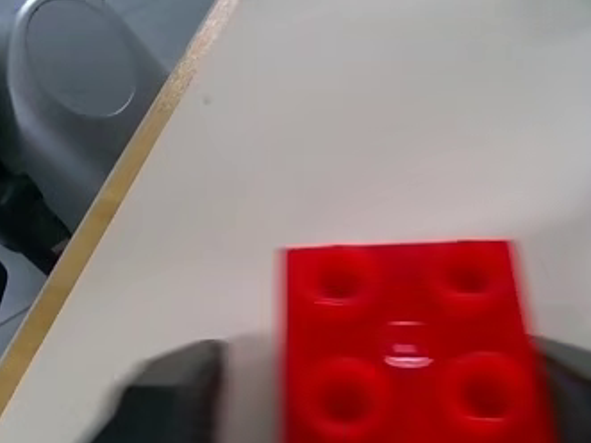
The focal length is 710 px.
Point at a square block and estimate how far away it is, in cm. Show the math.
Location: (416, 386)
Endpoints: (285, 383), (543, 372)
Span in the image = sqrt((543 - 285)**2 + (383 - 372)**2) = 258 px
Physical span ~ 3.1 cm
Depth = focal length * physical span / span in the image = 710 * 3.1 / 258 = 8.5 cm
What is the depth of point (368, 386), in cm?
8.0
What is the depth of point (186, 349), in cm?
10.0
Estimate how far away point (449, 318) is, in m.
0.09
